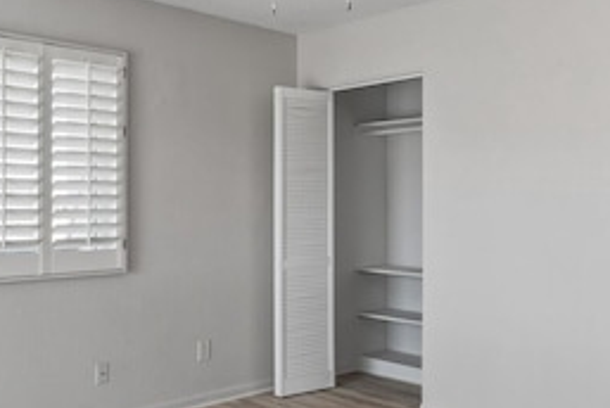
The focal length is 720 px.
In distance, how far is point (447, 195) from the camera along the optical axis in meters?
4.46

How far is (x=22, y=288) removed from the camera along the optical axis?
12.2 feet

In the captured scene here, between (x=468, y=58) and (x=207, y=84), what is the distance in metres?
1.62

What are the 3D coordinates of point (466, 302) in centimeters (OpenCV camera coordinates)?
(93, 58, 436)

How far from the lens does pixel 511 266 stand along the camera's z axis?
164 inches

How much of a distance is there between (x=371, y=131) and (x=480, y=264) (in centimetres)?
162

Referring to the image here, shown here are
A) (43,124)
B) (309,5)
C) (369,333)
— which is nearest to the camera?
(43,124)

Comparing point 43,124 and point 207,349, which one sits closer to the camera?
point 43,124

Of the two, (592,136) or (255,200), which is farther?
(255,200)

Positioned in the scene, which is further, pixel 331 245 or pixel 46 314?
pixel 331 245

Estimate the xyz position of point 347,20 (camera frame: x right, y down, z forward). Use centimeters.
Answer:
(27, -124, 494)

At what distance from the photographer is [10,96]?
3617mm

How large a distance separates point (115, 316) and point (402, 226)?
2458 millimetres

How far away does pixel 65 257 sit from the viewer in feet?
12.7

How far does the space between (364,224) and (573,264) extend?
1.96 metres

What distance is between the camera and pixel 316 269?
5069 millimetres

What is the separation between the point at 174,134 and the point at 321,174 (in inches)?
45.0

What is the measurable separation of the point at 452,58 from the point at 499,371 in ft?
6.04

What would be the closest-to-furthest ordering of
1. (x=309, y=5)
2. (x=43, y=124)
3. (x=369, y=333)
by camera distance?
(x=43, y=124) < (x=309, y=5) < (x=369, y=333)

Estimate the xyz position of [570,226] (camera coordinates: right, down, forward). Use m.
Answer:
(1.36, 0.12, 3.93)

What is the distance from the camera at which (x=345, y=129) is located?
18.3ft

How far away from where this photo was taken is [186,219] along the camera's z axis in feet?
14.9

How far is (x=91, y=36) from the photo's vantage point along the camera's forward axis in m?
4.05
